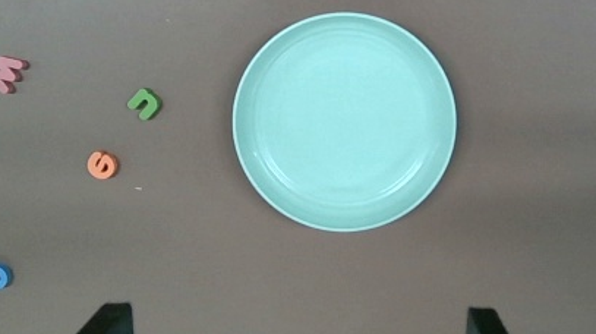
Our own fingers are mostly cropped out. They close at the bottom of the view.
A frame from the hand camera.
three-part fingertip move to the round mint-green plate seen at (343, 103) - right by 0.02 m, up by 0.03 m, forward by 0.36 m
